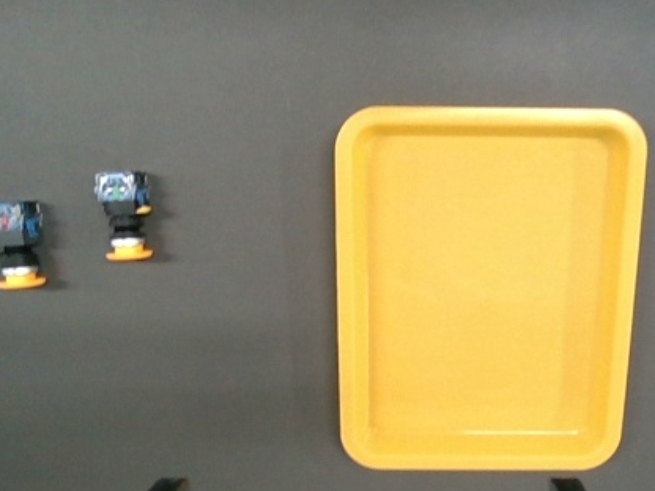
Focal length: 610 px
### Please tell me the depth of the yellow tray at (488, 293) as seen from the camera. No need to be exact.
56 centimeters

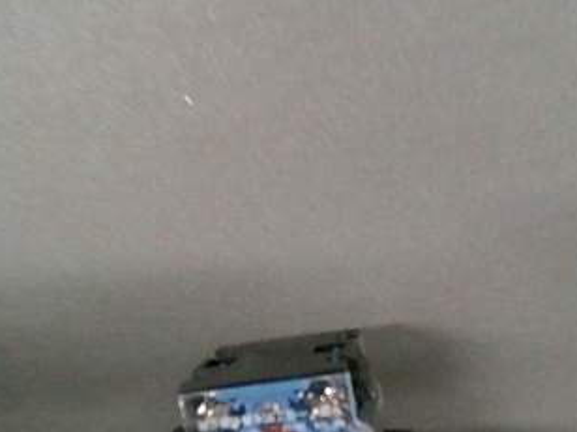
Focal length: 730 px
### Please tell me the depth of the spot at pixel (351, 40) as seen from the camera. No need to be exact.
17 centimeters

